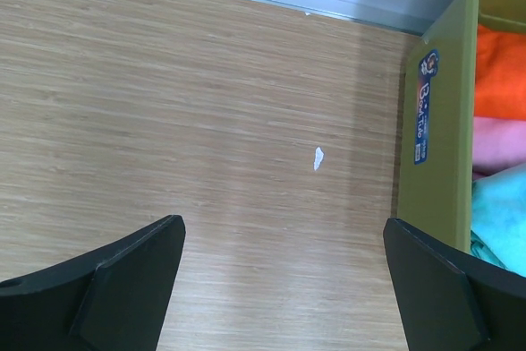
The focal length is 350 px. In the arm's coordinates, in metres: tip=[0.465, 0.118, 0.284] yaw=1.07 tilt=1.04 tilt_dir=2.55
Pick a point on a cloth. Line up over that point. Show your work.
Cloth: pixel (523, 75)
Where the gripper would land: (249, 235)
Offset right in the image ≈ 0.252 m
Offset up in the image ≈ 0.150 m
Image right, in the arm's axes = (cos(yaw), sin(yaw)) = (cos(1.07), sin(1.07)) = (0.480, 0.877)
Image up, in the arm's axes = (-sin(yaw), cos(yaw)) = (-0.877, 0.480)
Move = offset right · image right + offset up · image up = 0.252 · (0.480, 0.877) + 0.150 · (-0.877, 0.480) = (-0.011, 0.293) m
Target = tip + move = (0.465, 0.118) + (-0.011, 0.293) = (0.454, 0.411) m
Distance to move = √((-0.011)² + 0.293²) = 0.293 m
Lined up already (within 0.02 m)? 0.293 ≥ 0.02, so no
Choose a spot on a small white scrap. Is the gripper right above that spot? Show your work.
Small white scrap: pixel (318, 157)
Where the gripper would land: (249, 235)
Offset right in the image ≈ 0.082 m
Offset up in the image ≈ 0.095 m
Image right, in the arm's axes = (cos(yaw), sin(yaw)) = (cos(1.07), sin(1.07)) = (0.480, 0.877)
Image up, in the arm's axes = (-sin(yaw), cos(yaw)) = (-0.877, 0.480)
Move = offset right · image right + offset up · image up = 0.082 · (0.480, 0.877) + 0.095 · (-0.877, 0.480) = (-0.044, 0.118) m
Target = tip + move = (0.465, 0.118) + (-0.044, 0.118) = (0.421, 0.236) m
Distance to move = √((-0.044)² + 0.118²) = 0.126 m
Lined up (within 0.02 m)? 0.126 ≥ 0.02, so no
